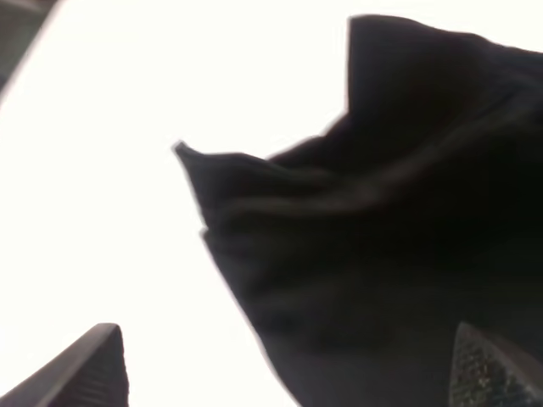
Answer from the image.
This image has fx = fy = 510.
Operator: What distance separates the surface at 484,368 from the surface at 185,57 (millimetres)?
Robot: It comes to 338mm.
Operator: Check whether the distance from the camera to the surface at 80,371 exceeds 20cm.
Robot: Nope.
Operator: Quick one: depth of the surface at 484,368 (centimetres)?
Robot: Roughly 10cm from the viewpoint.
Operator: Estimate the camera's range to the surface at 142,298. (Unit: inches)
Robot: The depth is 14in.
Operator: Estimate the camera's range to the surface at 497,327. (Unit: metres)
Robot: Looks like 0.23m.
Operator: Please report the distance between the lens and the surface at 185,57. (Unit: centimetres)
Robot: It's roughly 39cm from the lens.
